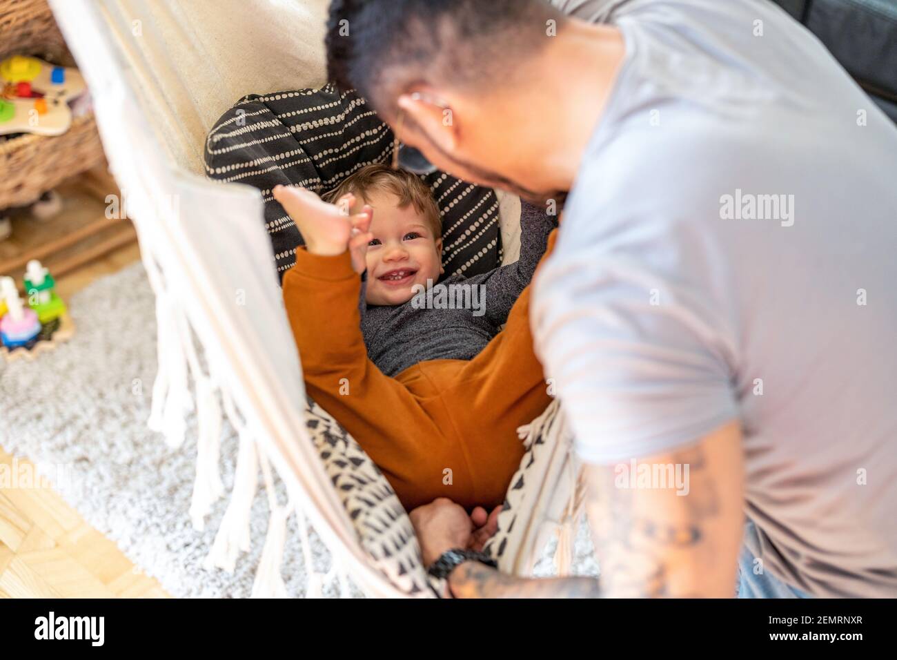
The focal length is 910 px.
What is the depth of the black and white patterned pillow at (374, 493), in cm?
95.5
